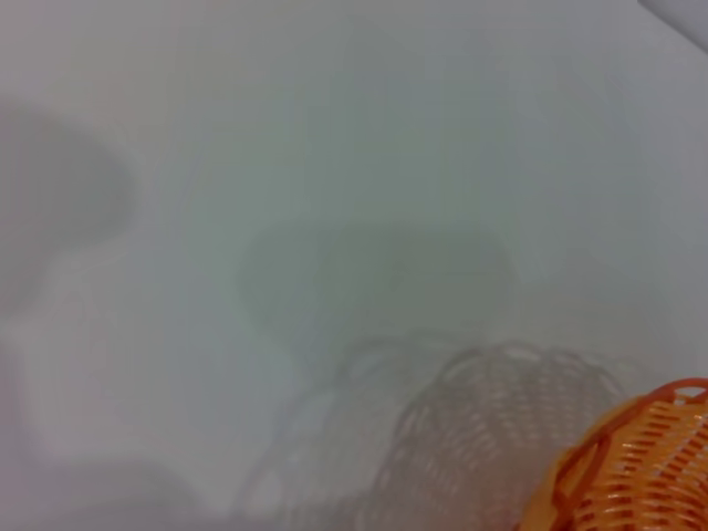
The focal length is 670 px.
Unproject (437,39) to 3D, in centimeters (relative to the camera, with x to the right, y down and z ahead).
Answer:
(4.2, -10.7, 31.8)

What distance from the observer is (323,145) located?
263 mm

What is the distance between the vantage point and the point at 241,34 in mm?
252

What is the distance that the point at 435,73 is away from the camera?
12.25 inches

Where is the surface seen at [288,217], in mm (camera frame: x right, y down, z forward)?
(-21, -19, 246)

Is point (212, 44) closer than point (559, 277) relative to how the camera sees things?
Yes

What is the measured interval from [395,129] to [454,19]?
80mm

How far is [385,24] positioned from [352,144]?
0.066 metres

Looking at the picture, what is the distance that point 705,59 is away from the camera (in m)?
0.468

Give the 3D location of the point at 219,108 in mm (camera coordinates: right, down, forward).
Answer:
(-45, -56, 238)

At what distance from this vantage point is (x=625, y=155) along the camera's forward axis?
37.9 centimetres

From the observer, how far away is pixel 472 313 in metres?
0.287

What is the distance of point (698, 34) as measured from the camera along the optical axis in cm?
47.0

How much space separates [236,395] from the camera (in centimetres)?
21.9

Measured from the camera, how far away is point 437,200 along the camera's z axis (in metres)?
0.291

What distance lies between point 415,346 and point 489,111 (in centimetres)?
13.0

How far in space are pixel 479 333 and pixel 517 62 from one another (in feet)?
0.494

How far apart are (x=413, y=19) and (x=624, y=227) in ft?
0.515

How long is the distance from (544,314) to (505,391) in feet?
0.150

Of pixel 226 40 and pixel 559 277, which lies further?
pixel 559 277
